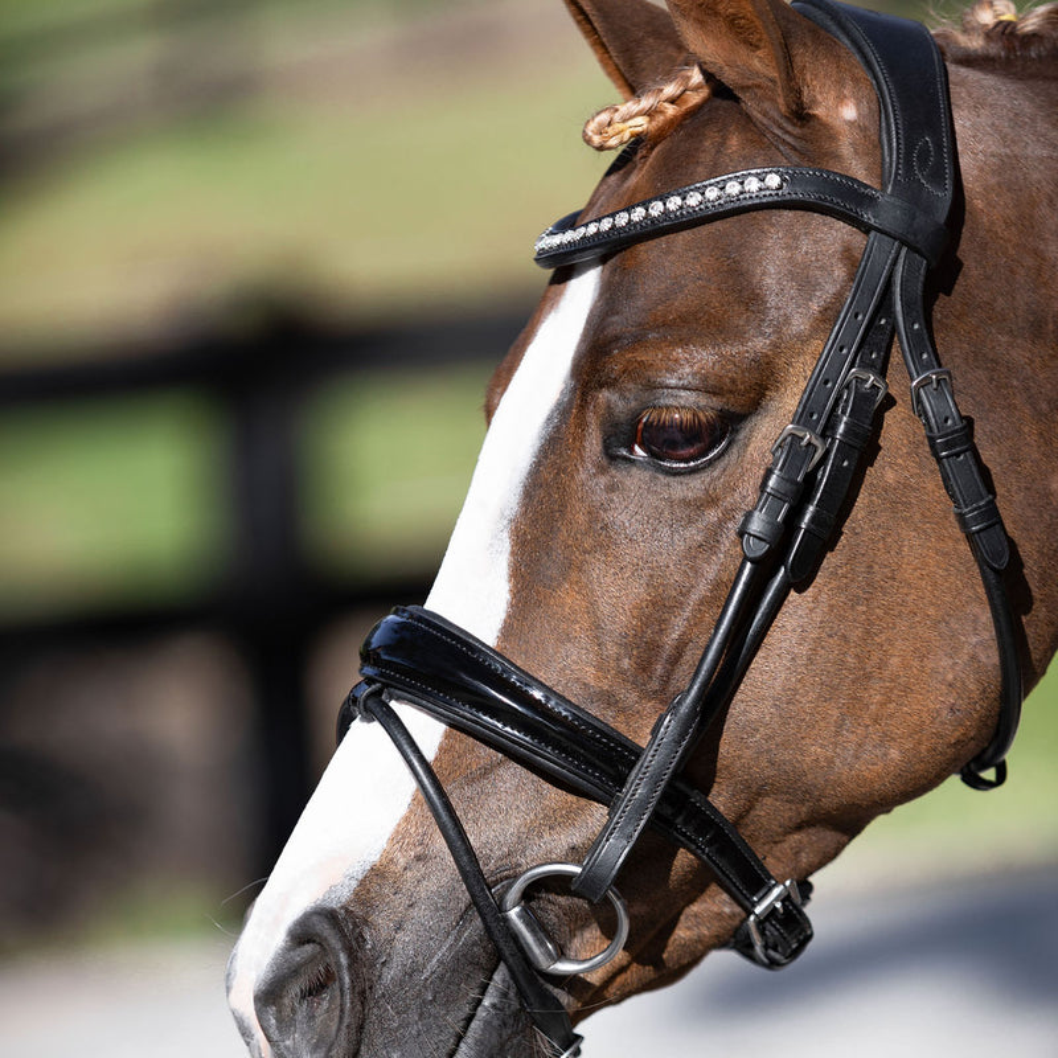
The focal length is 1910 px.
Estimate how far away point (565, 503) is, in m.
1.014
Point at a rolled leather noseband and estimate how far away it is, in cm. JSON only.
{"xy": [565, 754], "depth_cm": 100.1}
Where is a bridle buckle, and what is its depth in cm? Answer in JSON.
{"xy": [767, 910], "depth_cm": 104.1}
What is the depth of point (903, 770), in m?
1.031
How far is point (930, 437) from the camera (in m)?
0.997
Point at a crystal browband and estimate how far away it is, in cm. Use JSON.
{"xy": [741, 201], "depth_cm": 100.8}
